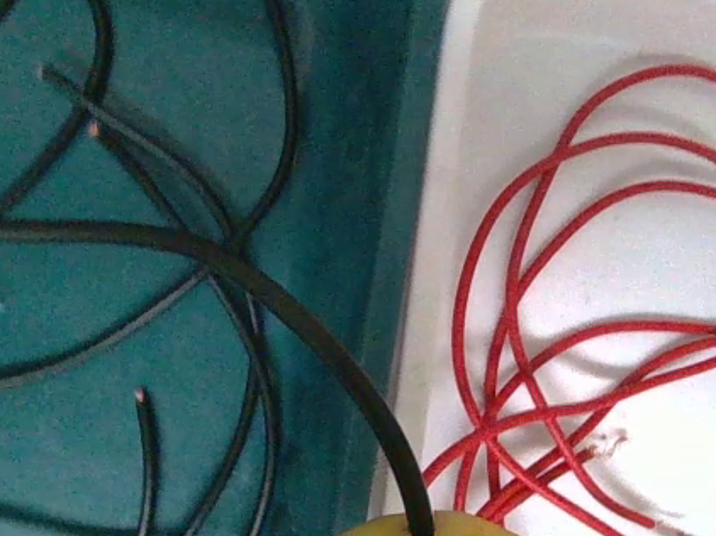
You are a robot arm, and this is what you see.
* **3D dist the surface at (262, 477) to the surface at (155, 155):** 8.4 centimeters
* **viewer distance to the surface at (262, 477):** 16.7 centimeters
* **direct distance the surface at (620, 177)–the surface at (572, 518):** 9.9 centimeters
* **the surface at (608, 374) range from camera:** 18.4 centimeters
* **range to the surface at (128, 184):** 16.6 centimeters
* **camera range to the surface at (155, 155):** 16.6 centimeters
